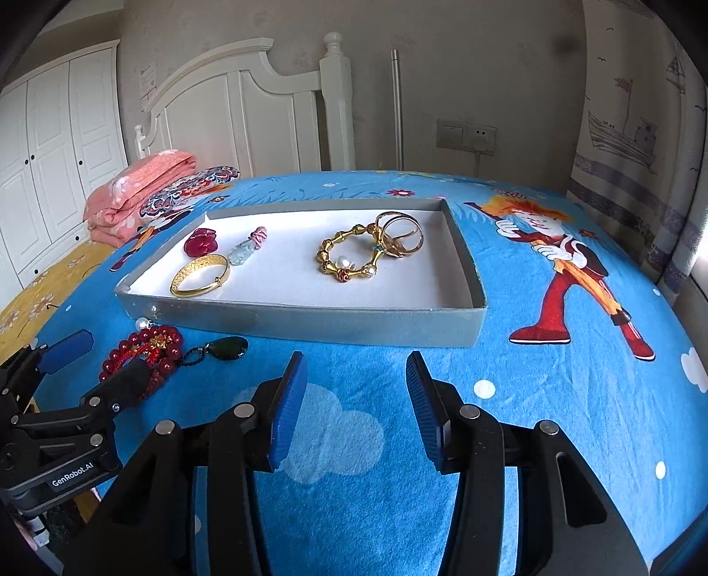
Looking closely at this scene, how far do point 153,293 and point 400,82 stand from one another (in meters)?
0.736

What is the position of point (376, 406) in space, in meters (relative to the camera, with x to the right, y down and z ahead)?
(0.010, 0.057, 0.130)

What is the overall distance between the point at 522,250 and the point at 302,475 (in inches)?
10.59

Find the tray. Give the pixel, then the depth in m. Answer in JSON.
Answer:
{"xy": [310, 319], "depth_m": 0.150}

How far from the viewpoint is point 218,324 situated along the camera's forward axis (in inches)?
6.64

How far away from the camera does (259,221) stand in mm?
293

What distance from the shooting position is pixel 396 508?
3.45 inches

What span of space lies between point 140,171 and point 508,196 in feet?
4.231

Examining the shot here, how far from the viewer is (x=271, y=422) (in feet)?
0.237

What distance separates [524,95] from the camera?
1.621 feet

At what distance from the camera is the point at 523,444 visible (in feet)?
0.208

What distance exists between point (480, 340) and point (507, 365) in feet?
0.081

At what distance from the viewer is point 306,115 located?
75.1cm

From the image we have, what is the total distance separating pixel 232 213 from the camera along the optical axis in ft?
0.991

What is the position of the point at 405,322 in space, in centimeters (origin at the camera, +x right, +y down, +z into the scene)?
(2.6, 1.6, 14.3)

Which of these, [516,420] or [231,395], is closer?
[516,420]

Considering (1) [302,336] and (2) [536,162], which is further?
(2) [536,162]

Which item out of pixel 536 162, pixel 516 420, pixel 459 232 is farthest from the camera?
pixel 536 162
